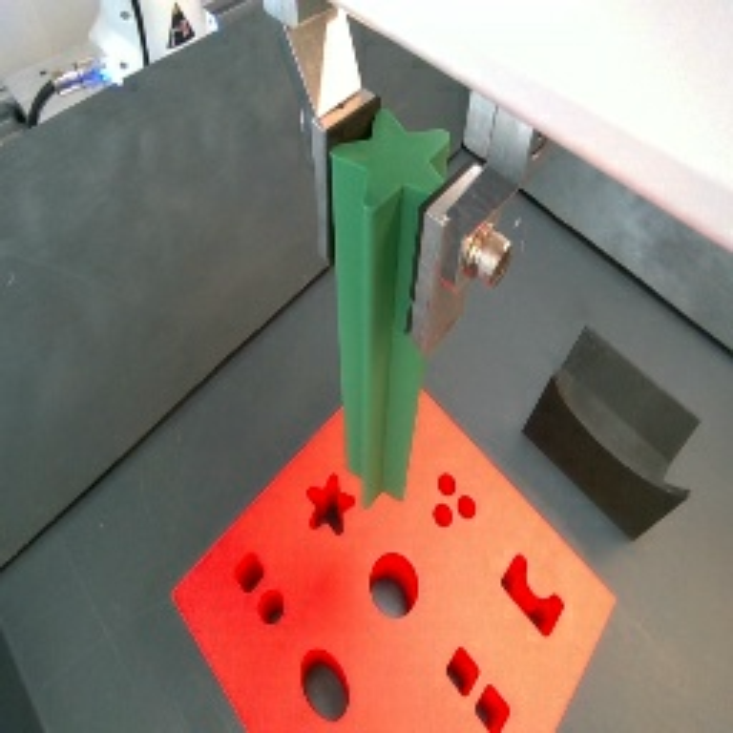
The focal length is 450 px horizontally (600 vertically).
1. Where along the depth axis is the spot at pixel 439,373, counting from the camera, in centimeters?
47 cm
2. The spot at pixel 731,382 vs the spot at pixel 596,588: how much deeper into the scene is the first, in centimeters?
15 cm
3. Tell me the distance from the viewpoint to the spot at pixel 691,304. Measure in centimeters.
50 cm
4. Camera-to-spot at pixel 190,645 range, in centimeters?
35 cm
